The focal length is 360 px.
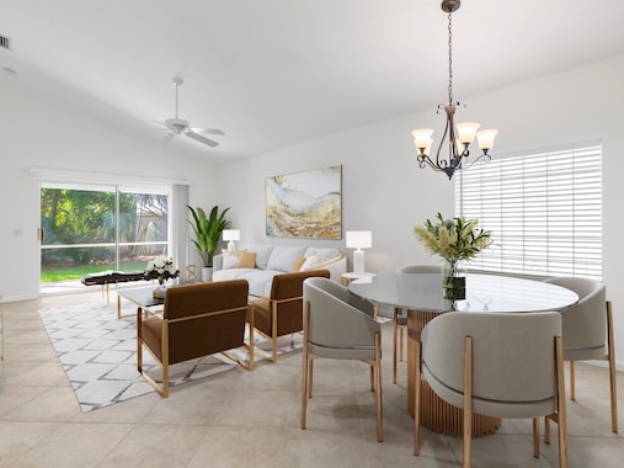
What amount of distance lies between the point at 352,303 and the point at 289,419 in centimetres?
85

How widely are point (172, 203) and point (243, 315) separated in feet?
16.8

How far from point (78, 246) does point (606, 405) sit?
7.44 metres

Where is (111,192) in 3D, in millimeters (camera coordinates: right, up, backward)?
(-3778, 781, -6677)

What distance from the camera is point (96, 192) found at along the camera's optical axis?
6.57m

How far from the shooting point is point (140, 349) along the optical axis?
3.00 meters

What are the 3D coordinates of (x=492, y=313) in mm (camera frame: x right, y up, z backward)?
(755, -330, -1493)

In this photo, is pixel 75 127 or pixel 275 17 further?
pixel 75 127

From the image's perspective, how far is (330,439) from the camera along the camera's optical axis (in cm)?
206

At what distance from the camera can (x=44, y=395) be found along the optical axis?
2589 millimetres

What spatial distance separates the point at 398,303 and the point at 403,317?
141 cm

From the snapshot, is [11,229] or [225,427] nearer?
[225,427]

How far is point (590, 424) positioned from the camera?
7.21ft

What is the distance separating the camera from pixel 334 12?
9.02 ft

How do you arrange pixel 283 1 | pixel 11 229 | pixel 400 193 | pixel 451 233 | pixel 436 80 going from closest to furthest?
pixel 451 233 < pixel 283 1 < pixel 436 80 < pixel 400 193 < pixel 11 229

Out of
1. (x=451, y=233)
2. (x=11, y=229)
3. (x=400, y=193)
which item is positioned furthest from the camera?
(x=11, y=229)

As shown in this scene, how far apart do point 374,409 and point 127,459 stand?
4.80ft

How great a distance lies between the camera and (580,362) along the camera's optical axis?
10.4ft

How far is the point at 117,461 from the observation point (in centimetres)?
187

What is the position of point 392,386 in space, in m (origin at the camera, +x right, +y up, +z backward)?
(0.61, -1.15, -2.73)

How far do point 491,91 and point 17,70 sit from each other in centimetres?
611

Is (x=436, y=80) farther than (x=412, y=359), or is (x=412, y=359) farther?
(x=436, y=80)

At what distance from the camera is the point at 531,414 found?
1.48 m
